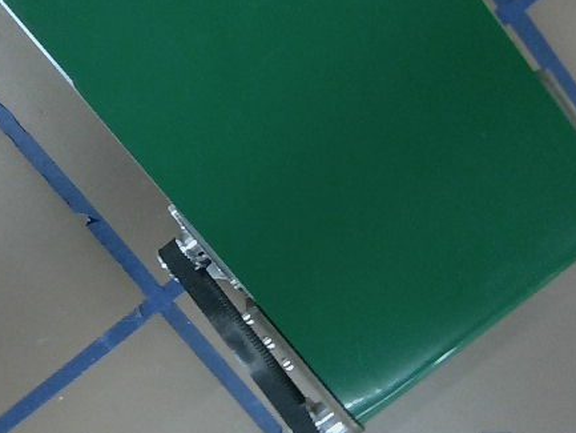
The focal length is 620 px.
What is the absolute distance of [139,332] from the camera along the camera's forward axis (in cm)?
33.0

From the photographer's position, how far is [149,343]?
332 mm

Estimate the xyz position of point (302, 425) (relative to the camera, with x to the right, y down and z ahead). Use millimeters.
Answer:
(6, 94, 275)

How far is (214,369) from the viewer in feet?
1.105

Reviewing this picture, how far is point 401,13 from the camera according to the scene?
9.68 inches

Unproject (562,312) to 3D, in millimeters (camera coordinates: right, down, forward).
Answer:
(149, 52, 345)

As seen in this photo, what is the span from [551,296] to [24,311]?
28.6 cm

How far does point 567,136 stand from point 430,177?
5.7cm

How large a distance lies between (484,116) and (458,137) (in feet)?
0.043

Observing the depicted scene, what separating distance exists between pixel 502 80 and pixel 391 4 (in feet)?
0.175

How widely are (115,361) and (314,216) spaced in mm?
154

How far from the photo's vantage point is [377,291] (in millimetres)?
261

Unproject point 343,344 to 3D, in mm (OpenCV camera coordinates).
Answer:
(24, 54, 263)

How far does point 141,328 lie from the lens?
0.330m

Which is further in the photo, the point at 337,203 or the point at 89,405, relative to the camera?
the point at 89,405

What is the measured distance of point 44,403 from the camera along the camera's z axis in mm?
332

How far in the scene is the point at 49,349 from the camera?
328 millimetres

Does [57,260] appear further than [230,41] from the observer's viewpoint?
Yes

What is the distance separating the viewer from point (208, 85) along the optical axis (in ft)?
0.800

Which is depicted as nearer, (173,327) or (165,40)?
(165,40)

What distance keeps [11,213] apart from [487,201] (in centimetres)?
23.4
